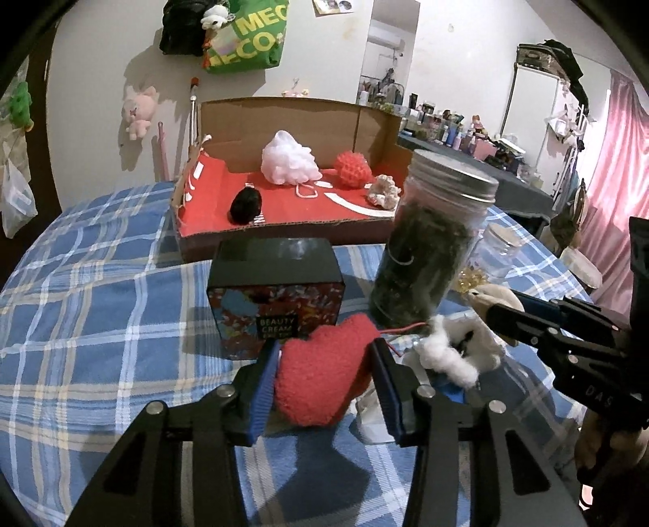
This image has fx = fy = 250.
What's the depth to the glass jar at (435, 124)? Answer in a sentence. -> The camera depth at the glass jar at (435, 124) is 1035 millimeters.
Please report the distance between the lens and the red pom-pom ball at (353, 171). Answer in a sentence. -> The red pom-pom ball at (353, 171) is at a depth of 366 millimeters.
